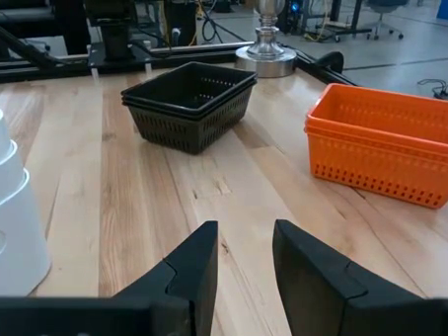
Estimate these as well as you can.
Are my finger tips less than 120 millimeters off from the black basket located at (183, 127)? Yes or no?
No
